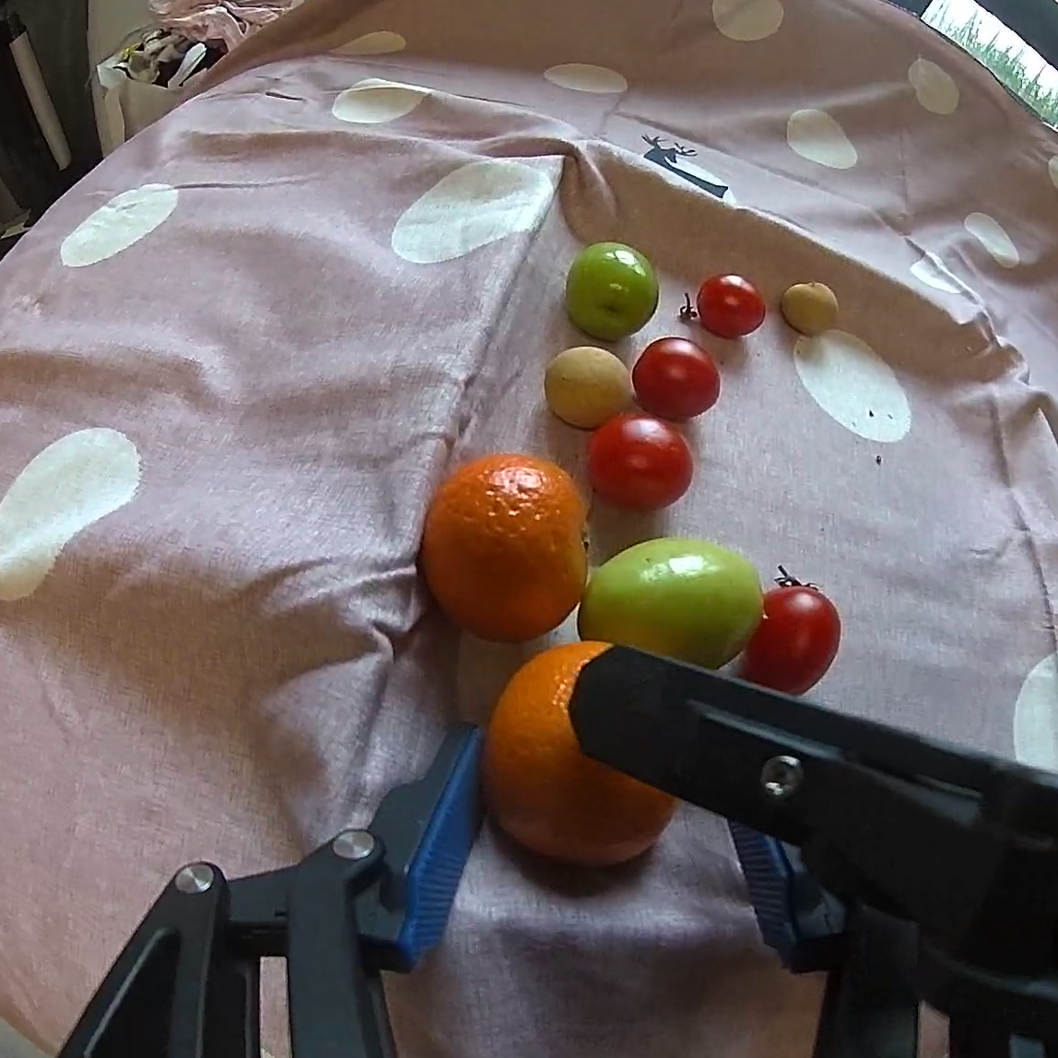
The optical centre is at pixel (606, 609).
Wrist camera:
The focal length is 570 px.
Prompt: Provide the 3D position vector of the green apple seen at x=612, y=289 in the camera's frame, axes x forward, y right, z up, in cm.
Response: (17.4, 0.0, 10.5)

